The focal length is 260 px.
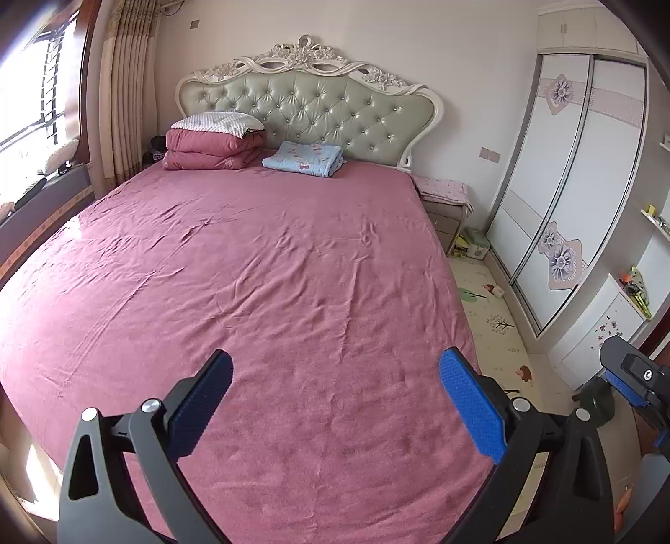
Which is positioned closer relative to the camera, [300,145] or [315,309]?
[315,309]

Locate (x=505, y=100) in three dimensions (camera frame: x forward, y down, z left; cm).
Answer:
(136.0, -145.2, -136.9)

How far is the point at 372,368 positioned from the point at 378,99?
1.78 m

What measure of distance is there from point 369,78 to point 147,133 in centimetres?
200.4

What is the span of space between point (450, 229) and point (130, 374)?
2040 mm

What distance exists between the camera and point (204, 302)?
0.61 metres

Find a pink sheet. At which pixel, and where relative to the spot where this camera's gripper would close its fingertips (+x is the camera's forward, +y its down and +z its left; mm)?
(251,272), offset (598, -56, 247)

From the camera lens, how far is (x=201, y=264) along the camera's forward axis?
722 mm

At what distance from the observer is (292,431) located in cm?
40.9

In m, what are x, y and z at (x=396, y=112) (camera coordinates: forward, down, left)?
(1.537, -1.202, -0.432)

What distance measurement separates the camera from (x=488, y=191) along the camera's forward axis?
1911mm

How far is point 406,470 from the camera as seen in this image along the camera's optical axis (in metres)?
0.36

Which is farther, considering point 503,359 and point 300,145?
point 300,145

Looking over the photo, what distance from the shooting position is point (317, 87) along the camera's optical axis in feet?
4.84

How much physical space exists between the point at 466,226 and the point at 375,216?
144.8 centimetres

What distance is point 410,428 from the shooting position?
0.44m

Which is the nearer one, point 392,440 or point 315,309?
point 392,440

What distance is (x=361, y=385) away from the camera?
0.51m
